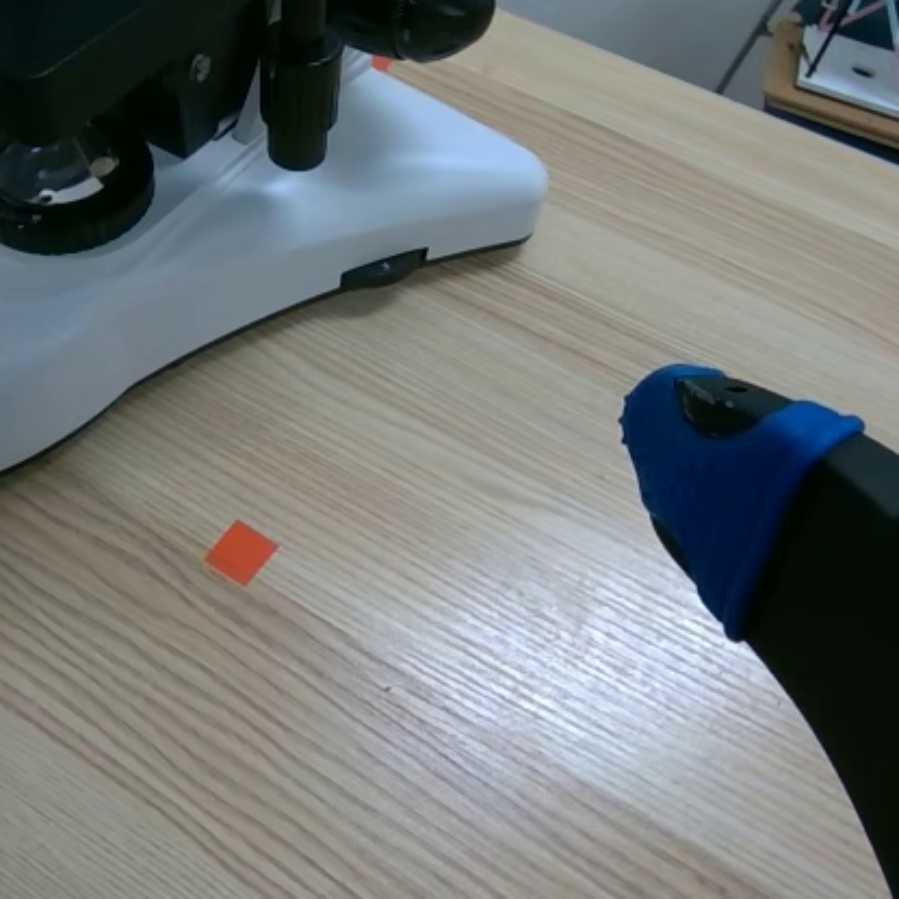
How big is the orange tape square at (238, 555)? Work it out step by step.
True span ≈ 2.0 cm
Opposite edges: (223, 575), (258, 531)
Span in the image = √((258 − 223)² + (575 − 531)²) = 56 px
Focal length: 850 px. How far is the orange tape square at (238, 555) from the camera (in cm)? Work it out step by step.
Depth = focal length × true span / span in the image = 850 × 2.0 / 56 = 30.4 cm
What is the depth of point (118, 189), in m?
0.29
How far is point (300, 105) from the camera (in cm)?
30.0
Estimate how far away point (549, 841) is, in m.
0.26
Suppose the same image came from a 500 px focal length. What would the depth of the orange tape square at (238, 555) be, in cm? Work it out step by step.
Depth = focal length × true span / span in the image = 500 × 2.0 / 56 = 17.9 cm
